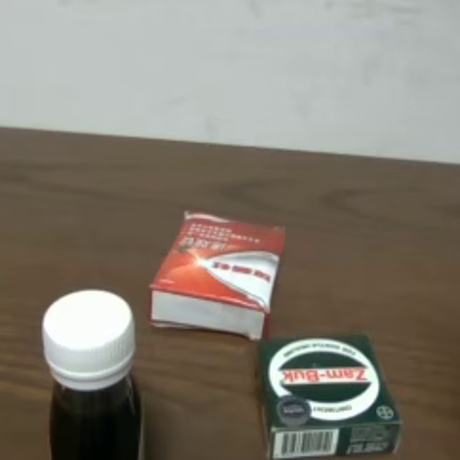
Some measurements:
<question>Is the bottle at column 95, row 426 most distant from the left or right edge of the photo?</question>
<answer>right</answer>
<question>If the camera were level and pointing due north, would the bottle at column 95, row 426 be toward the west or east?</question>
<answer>west</answer>
